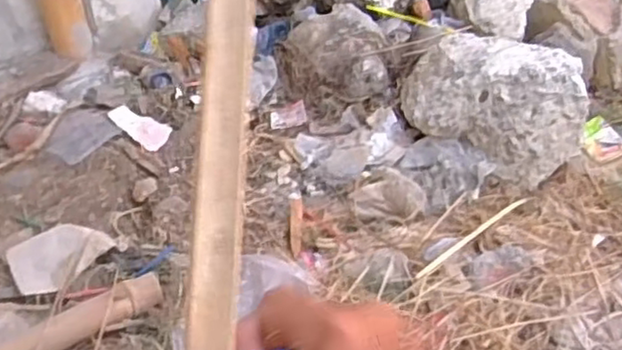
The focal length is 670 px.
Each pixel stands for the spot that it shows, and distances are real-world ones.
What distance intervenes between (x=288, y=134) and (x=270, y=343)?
103.3 centimetres

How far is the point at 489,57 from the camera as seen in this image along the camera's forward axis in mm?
1166

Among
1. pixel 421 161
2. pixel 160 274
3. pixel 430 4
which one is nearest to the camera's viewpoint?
pixel 160 274

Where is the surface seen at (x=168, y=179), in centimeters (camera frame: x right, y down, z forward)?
(-25.8, 0.3, 128.2)

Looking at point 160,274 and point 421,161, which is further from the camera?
point 421,161

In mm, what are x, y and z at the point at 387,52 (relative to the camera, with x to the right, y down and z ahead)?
(162, -255, 1366)

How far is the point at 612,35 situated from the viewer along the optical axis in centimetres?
130.0

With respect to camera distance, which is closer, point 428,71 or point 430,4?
point 428,71

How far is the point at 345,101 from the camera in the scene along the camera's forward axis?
1355mm

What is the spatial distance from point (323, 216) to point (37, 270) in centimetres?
45.2

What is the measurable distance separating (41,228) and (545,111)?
880 mm

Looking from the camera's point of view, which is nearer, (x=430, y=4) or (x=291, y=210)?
(x=291, y=210)

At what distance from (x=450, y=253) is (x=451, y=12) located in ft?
2.228

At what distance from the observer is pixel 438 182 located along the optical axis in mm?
1177

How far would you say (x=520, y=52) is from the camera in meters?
1.170

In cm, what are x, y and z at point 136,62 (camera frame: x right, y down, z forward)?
(-38.0, -25.3, 151.3)

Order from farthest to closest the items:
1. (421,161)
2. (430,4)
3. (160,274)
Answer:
(430,4)
(421,161)
(160,274)

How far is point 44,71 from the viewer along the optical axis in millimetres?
1465

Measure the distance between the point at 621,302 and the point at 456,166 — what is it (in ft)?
1.134

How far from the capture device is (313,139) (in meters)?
1.312

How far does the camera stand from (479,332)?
0.967m

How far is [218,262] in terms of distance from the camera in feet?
0.868

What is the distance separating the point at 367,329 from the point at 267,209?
93.6cm
